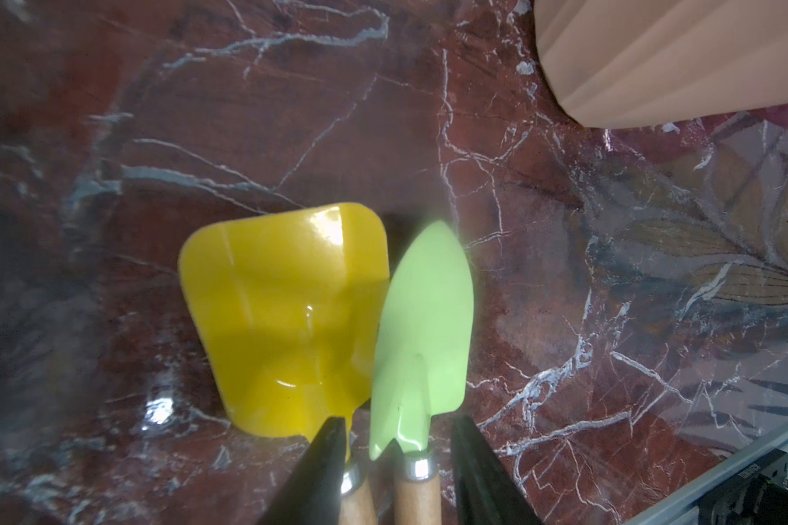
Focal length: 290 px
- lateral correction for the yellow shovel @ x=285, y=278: Left
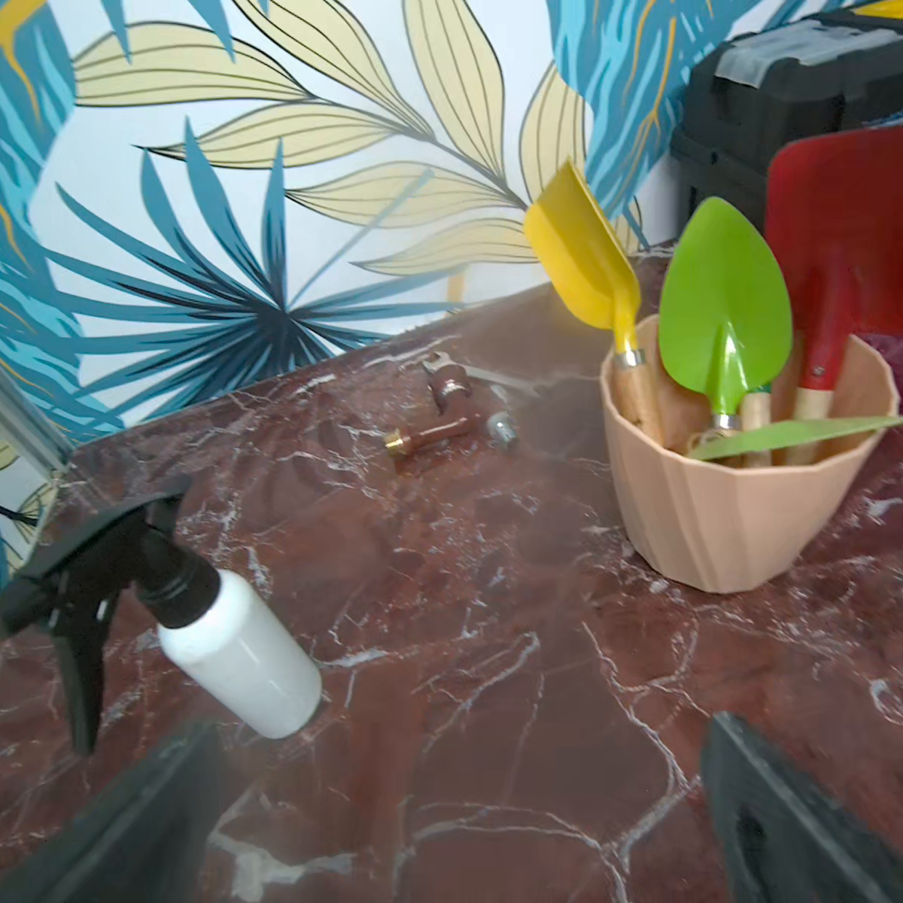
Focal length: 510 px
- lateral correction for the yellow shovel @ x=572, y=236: Right
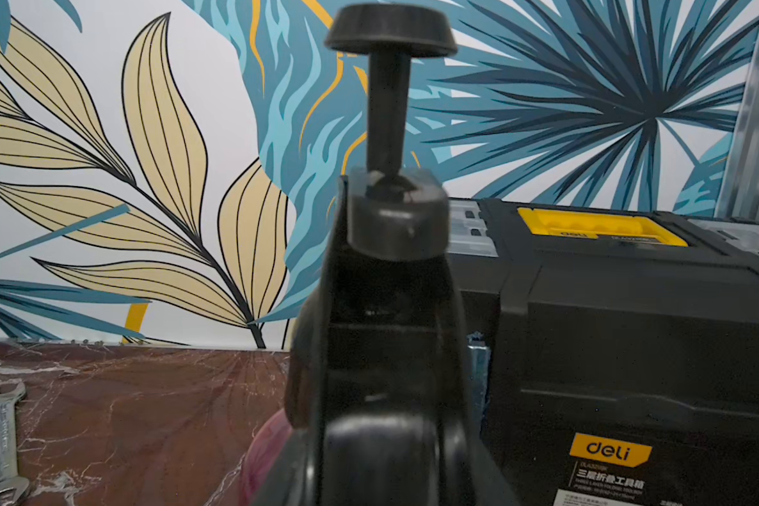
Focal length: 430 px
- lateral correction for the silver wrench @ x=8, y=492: Left
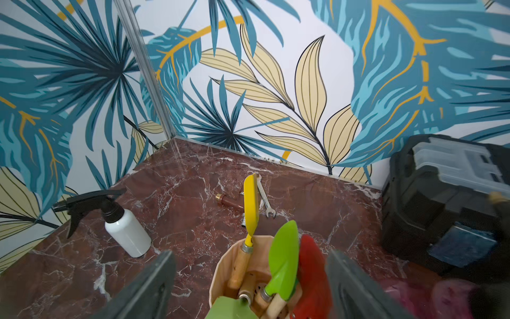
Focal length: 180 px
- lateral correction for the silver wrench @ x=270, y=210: Right
